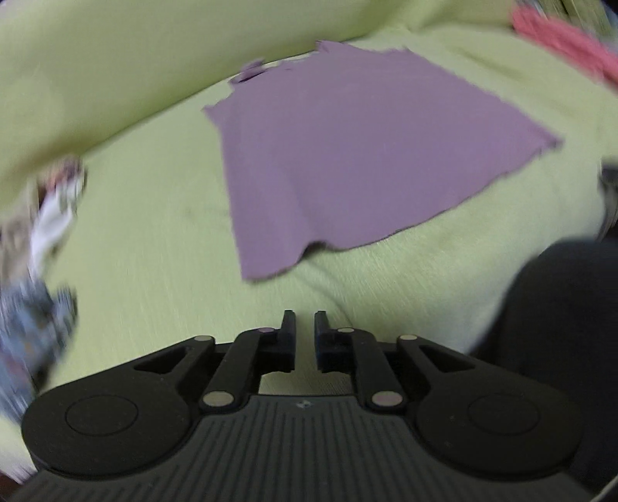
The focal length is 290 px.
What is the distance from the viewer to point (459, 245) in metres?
0.17

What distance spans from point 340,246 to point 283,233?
1.70 inches

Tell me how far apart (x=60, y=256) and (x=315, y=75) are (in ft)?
1.36

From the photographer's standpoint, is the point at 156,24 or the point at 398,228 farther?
the point at 156,24

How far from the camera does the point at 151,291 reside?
0.20 meters

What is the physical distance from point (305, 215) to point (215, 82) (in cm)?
41.7

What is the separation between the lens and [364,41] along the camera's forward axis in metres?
0.48

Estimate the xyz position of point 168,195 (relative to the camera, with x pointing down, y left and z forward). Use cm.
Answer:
(-5.5, 13.8, 26.4)

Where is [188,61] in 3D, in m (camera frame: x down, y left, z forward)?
(-0.335, 0.208, 0.401)

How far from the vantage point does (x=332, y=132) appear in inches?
10.15

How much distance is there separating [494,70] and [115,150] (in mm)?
659

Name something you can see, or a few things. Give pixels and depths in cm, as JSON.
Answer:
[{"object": "backrest", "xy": [116, 58], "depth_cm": 33.3}, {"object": "flat purple cotton garment", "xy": [359, 155], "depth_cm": 23.3}, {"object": "lime-green sofa cover", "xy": [155, 251], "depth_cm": 22.3}]

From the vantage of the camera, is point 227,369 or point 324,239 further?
point 324,239

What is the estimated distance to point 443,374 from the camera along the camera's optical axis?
66 millimetres

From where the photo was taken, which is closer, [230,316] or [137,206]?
[230,316]

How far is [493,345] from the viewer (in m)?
0.13

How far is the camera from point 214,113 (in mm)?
354

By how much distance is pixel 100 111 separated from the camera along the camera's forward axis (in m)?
0.39
